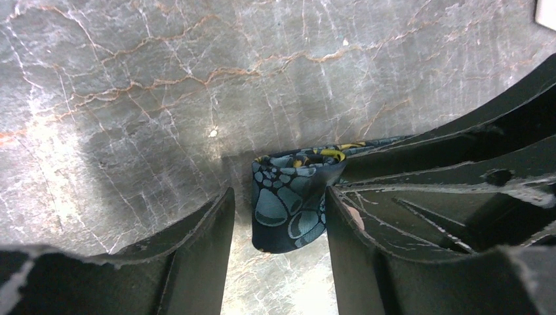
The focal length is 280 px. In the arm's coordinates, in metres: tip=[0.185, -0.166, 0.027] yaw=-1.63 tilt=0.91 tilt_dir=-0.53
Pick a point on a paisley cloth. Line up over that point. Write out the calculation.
Paisley cloth: at (294, 174)
Where the gripper would land: (278, 193)
Error right in the picture ≈ 0.001 m
Error up in the picture ≈ 0.012 m
Picture right, in the arm's axes = (cos(yaw), sin(yaw)) = (cos(-1.63), sin(-1.63)) = (-0.059, -0.998)
Picture up, in the arm's axes = (-sin(yaw), cos(yaw)) = (0.998, -0.059)
Move = error right × picture right + error up × picture up = 0.001 × (-0.059, -0.998) + 0.012 × (0.998, -0.059) = (0.012, -0.002) m
Goal = tip + move = (0.185, -0.166) + (0.012, -0.002) = (0.197, -0.168) m
Length of the move = √(0.012² + (-0.002)²) = 0.012 m
Lined up to begin with (within 0.02 m)? 0.012 < 0.02, so yes
